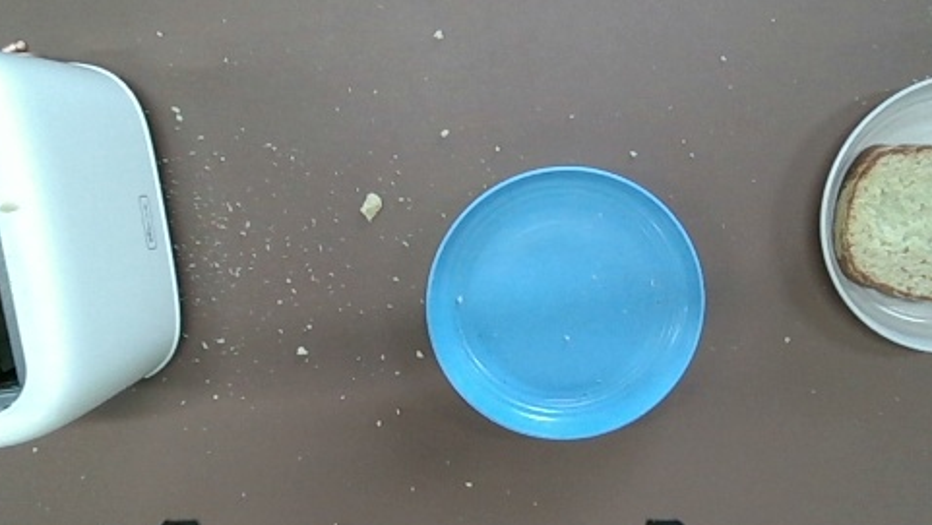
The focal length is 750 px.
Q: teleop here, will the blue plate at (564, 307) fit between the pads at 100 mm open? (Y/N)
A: N
